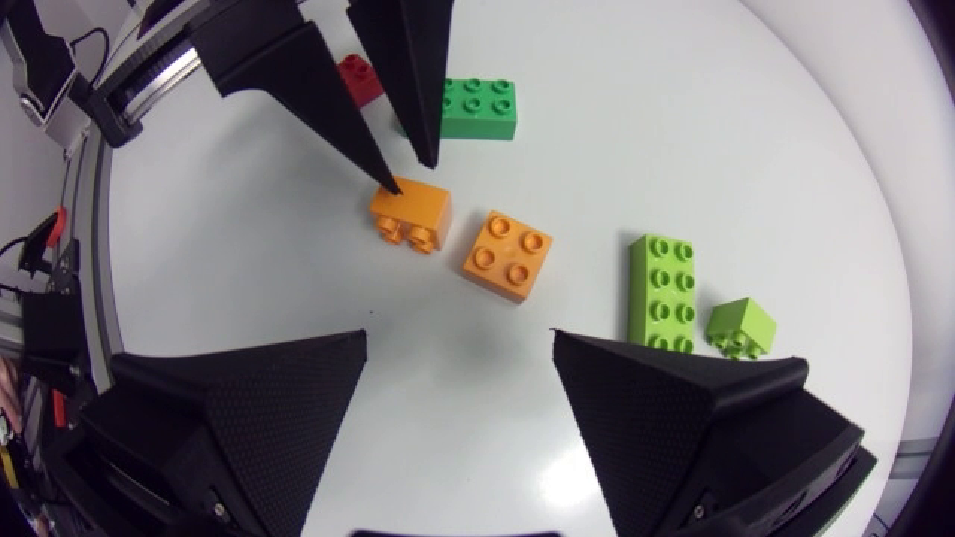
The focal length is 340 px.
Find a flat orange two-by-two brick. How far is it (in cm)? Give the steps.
Pixel: (508, 255)
Edges: (490, 288), (523, 223)
Size in the image = sqrt((523 - 490)^2 + (288 - 223)^2) = 73 px
True size: about 3.3 cm
Distance = focal length * true size / size in the image = 340 * 3.3 / 73 = 15.4 cm
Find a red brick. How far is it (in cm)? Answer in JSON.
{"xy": [358, 78], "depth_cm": 18.2}
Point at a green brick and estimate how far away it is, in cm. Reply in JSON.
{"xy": [478, 109], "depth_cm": 17.0}
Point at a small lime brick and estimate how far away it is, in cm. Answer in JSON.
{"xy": [740, 324], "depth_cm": 12.8}
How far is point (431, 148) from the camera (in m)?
0.130
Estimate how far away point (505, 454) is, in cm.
14.1
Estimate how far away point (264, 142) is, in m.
0.192
